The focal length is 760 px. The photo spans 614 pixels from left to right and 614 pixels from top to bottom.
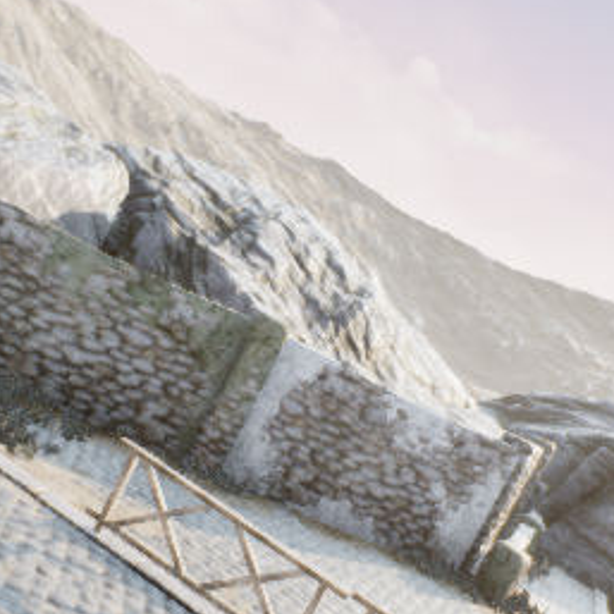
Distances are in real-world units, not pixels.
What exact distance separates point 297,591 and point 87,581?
144 inches

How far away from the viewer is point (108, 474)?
1184cm

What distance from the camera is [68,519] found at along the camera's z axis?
9.46 metres

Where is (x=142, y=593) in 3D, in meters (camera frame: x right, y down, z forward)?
(-1.90, 3.34, 8.57)

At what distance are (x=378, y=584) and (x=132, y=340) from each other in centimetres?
618

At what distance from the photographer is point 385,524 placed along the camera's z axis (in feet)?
49.9

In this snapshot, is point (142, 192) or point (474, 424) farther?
point (474, 424)

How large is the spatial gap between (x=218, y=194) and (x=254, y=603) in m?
16.6

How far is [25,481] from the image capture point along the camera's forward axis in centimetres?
991

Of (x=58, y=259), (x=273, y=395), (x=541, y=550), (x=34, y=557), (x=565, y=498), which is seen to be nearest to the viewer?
(x=34, y=557)

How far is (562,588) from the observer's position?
19.8 metres

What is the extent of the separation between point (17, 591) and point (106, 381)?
670 cm

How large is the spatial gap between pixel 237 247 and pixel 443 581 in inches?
427

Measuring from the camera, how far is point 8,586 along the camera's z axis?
7.41m

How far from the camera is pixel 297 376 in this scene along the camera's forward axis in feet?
47.7

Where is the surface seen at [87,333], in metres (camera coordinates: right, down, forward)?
(-3.95, 0.53, 13.74)

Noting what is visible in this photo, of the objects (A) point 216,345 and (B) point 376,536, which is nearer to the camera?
(A) point 216,345

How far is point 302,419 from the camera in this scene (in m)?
14.7

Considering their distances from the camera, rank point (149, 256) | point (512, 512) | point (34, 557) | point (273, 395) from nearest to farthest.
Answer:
1. point (34, 557)
2. point (273, 395)
3. point (149, 256)
4. point (512, 512)

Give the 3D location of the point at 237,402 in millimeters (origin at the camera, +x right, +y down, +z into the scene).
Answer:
(-1296, 1848, 14228)

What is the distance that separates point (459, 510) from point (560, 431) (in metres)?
16.6

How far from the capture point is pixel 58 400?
13757mm

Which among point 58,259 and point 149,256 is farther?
point 149,256
